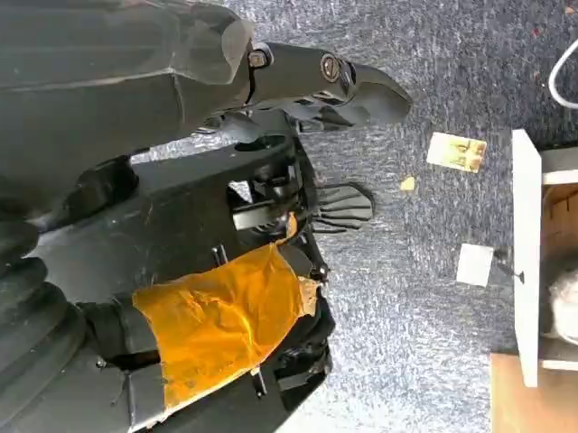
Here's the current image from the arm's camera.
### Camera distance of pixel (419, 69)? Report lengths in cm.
around 55.9 cm

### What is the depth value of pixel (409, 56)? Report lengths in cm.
around 55.6 cm

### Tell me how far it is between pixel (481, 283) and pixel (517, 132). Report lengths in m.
around 0.281 m

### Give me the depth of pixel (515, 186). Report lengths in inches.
around 22.5 in

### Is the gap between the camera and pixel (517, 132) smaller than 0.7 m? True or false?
true

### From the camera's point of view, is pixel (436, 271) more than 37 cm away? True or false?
true

